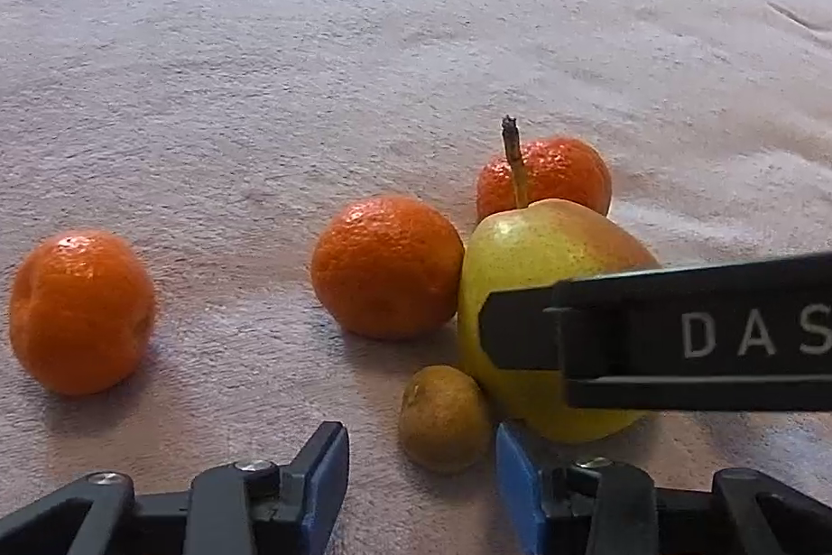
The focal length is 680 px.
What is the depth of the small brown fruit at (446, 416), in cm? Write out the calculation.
True size ≈ 2.9 cm
Opposite edges: (439, 474), (453, 367)
Size in pixels = √((453 - 439)² + (474 - 367)²) = 108 px
Depth = focal length · true size / size in pixels = 680 · 2.9 / 108 = 18.3 cm
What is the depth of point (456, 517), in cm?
17.3
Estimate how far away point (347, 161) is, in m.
0.256
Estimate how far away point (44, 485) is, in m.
0.158
